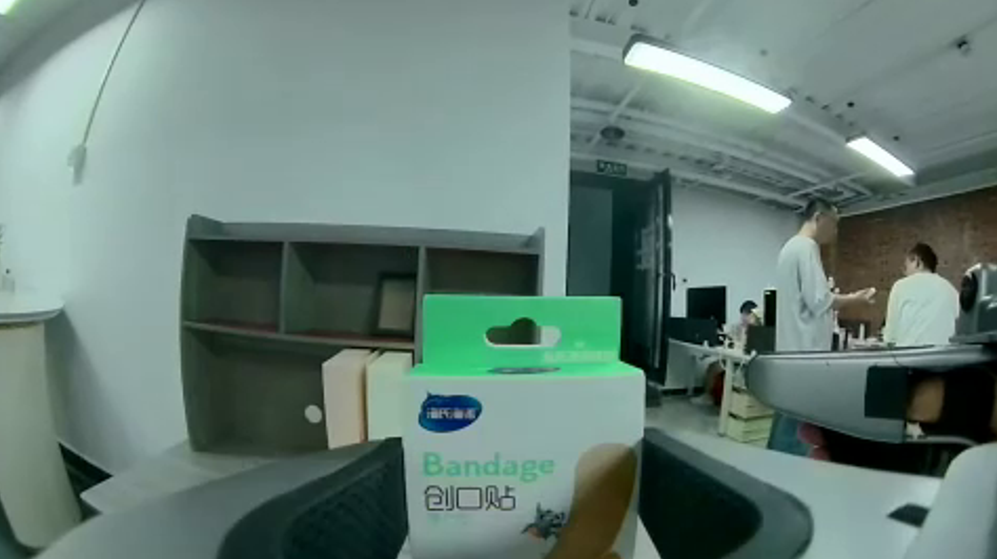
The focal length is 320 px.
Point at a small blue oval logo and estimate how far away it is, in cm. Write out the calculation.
Location: (442, 412)
Opposite edges: (421, 412), (480, 415)
Span in pixels = sqrt((480 - 421)^2 + (415 - 412)^2) = 59 px
Physical span: about 1.6 cm
Depth = focal length * physical span / span in pixels = 320 * 1.6 / 59 = 8.7 cm
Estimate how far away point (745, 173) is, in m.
3.457
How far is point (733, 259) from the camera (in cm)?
384.6
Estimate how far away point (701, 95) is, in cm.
218.8
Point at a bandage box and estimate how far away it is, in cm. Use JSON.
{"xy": [522, 440], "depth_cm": 8.0}
